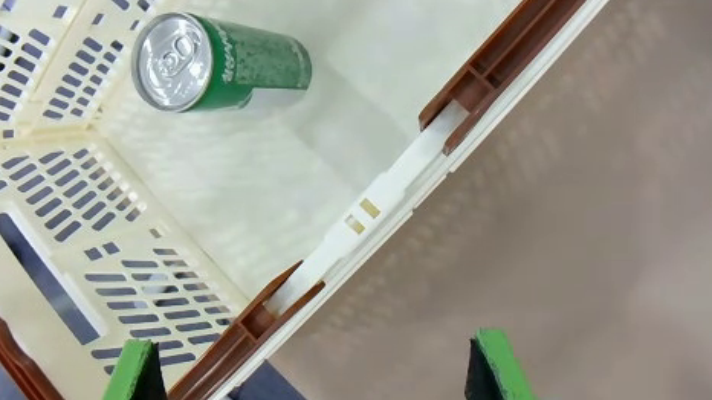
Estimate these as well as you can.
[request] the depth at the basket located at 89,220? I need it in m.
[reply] The basket located at 89,220 sits about 0.369 m away.
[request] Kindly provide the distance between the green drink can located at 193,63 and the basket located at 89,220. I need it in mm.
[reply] The distance is about 166 mm.
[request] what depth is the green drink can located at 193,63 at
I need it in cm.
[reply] About 26.5 cm.
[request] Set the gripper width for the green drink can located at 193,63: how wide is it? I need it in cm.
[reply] 4.6 cm, roughly.
